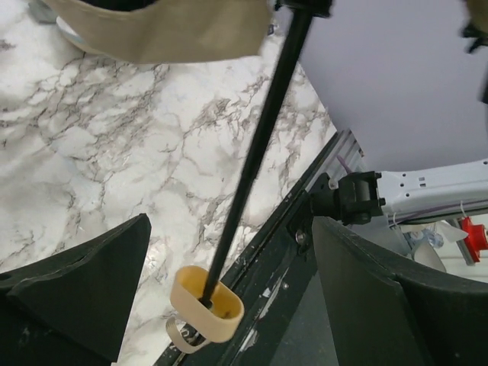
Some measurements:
> Which of the shaft seen at (259, 144) or the handle seen at (206, 303) sits with a smaller gap to the image's upper border? Return JSON.
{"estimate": "the shaft"}
> If this picture were rotated 90 degrees counterclockwise, which of the shaft seen at (259, 144) or the handle seen at (206, 303) would be further left? Return JSON.
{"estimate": "the shaft"}
